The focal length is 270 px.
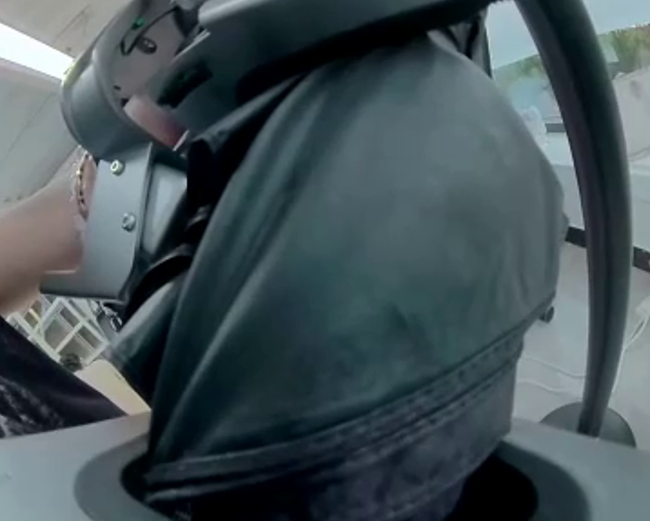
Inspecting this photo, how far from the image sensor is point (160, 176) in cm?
7.3

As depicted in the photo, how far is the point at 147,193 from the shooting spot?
0.072 meters

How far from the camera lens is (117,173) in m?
0.072

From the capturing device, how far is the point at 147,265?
0.069 metres

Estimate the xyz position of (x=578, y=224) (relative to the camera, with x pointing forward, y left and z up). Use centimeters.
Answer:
(87.3, -101.9, 15.6)

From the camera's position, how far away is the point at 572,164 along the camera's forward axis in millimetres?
768

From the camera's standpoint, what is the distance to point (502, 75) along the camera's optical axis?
3.790ft

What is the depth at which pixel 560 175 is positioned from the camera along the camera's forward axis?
33.12 inches

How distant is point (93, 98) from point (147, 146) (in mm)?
21

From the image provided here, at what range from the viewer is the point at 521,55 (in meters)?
0.907

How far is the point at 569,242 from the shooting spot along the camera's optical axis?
0.973 metres

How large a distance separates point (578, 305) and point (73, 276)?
120.6cm

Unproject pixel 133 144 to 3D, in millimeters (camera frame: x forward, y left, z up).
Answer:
(72, 59, 36)

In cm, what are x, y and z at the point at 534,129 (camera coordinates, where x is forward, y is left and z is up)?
(98.0, -92.2, 58.6)
